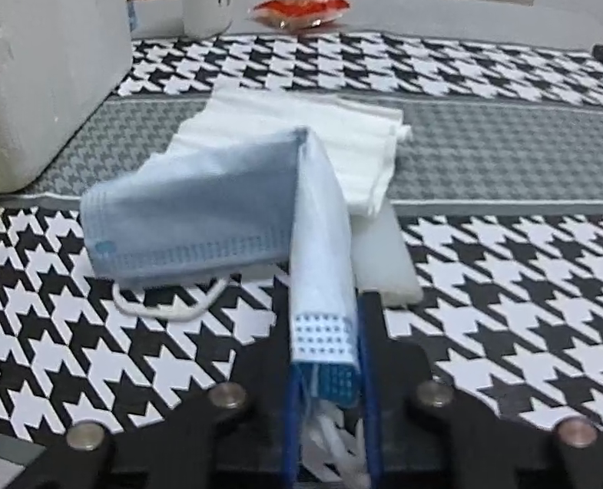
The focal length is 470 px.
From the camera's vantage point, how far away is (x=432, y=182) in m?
0.221

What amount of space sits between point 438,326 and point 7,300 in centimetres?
16.9

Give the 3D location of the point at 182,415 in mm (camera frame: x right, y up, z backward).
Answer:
(-20, -29, -73)

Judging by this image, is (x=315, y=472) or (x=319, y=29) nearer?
(x=315, y=472)

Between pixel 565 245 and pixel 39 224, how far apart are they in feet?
0.795

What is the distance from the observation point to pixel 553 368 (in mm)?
142

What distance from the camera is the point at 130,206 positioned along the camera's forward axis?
16.0 cm

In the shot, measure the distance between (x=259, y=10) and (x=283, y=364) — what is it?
0.401 m

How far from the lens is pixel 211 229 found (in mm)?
168

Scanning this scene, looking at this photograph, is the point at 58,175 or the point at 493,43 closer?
the point at 58,175

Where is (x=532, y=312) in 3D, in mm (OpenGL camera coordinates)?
(85, -28, -160)

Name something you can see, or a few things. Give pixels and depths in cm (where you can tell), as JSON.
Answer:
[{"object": "red packet", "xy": [302, 10], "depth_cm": 36.8}, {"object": "white block", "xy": [382, 259], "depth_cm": 17.4}, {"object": "white folded cloth", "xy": [329, 137]}, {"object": "blue face mask", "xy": [206, 213], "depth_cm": 16.5}]

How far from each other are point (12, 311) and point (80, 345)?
1.52 inches

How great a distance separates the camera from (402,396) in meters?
0.078

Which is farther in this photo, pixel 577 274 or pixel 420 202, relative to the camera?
pixel 420 202

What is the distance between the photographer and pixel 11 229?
0.653 feet

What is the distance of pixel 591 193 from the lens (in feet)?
0.691

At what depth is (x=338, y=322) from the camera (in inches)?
3.94
